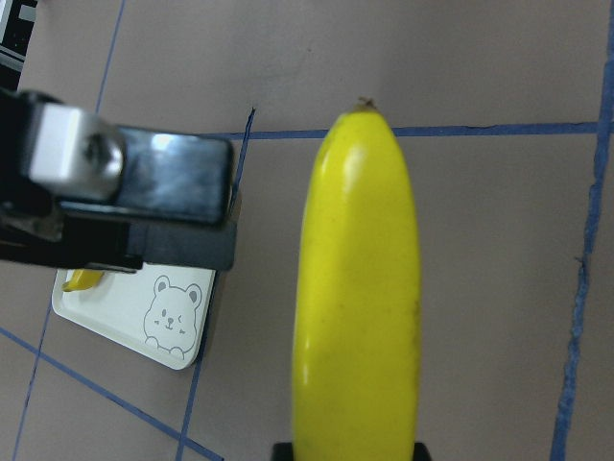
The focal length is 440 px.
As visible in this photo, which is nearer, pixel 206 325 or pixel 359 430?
pixel 359 430

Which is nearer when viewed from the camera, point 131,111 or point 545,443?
point 545,443

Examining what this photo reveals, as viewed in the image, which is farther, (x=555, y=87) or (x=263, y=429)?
(x=263, y=429)

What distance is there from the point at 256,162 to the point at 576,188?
1.175 ft

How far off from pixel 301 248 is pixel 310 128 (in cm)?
42.1

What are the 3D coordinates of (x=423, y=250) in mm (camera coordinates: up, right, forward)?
(-20, 111, 426)

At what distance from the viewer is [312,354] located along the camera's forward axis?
120 mm

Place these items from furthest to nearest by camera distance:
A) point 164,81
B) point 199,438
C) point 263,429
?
point 164,81
point 199,438
point 263,429

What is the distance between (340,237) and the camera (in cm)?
12.0

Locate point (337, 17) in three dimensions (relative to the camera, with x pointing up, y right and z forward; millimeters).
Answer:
(256, 35, 539)

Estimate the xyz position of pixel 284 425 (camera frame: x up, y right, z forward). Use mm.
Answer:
(-212, -26, 478)

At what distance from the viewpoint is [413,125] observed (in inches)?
17.93

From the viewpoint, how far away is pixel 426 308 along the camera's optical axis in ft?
1.357

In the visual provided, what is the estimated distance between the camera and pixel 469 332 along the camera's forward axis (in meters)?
0.388

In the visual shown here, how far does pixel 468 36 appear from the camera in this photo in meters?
0.439

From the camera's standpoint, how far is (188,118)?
66.9 centimetres

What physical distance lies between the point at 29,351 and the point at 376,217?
89.9 centimetres

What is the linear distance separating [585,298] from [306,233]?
0.310m

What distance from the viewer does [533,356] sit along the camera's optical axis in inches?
14.08

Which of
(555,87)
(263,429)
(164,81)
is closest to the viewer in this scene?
(555,87)

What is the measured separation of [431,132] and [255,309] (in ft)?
0.922

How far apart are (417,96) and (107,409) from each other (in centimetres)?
60.4

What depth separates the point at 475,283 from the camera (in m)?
0.393
